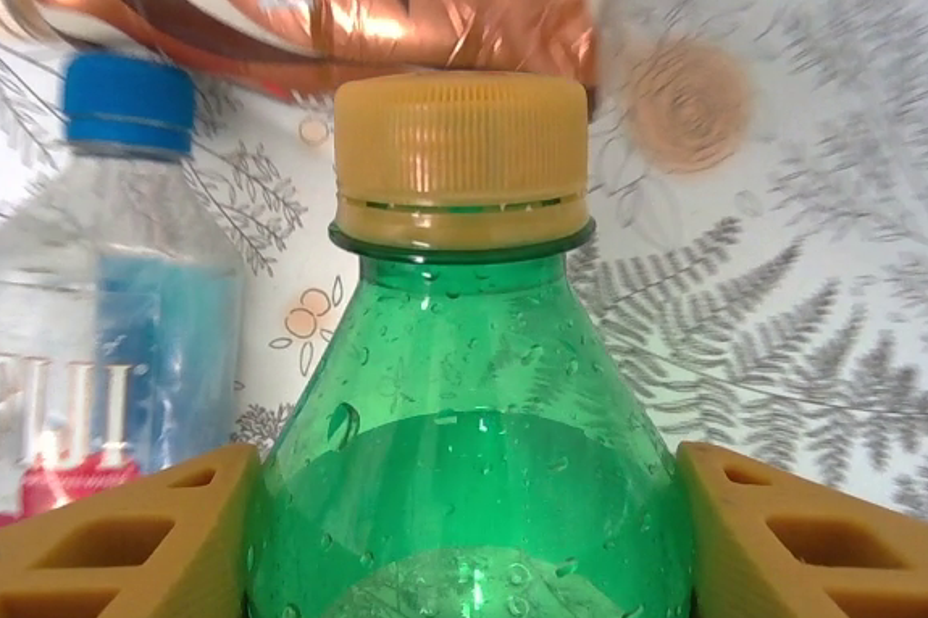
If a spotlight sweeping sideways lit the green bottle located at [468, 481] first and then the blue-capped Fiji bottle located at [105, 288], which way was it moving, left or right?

left

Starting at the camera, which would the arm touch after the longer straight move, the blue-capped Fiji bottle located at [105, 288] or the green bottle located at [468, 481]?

the blue-capped Fiji bottle

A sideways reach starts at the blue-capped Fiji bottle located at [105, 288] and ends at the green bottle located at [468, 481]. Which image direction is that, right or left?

right

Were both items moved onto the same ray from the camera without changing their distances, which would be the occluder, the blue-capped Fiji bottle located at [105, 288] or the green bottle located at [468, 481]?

the green bottle

